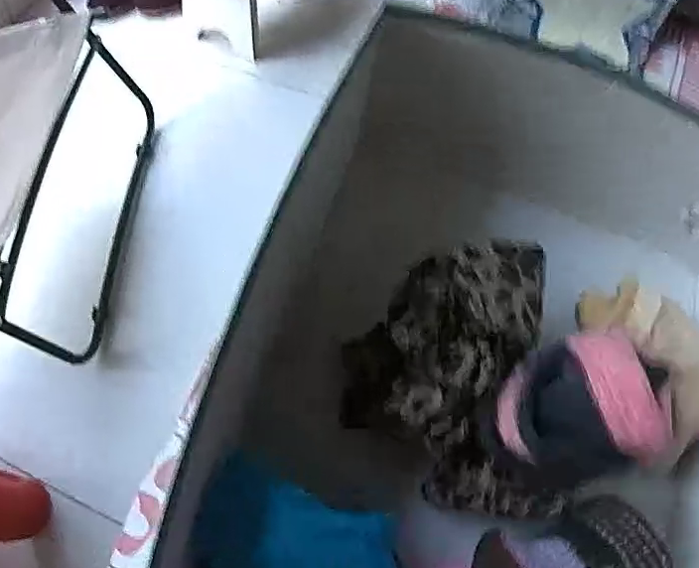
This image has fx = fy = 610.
Estimate how far from the lens the white box at 532,105 is. Roughly is fine.
=> About 26 cm.
Depth to the spot at pixel 131,244, please. Roughly is fine.
=> About 89 cm.
The spot at pixel 108,100 is how far from the camera? Roughly is fine.
=> About 100 cm.
Please determine how far apart the white box at 532,105 and the spot at pixel 131,244 are. Roughly is fine.
=> About 76 cm.
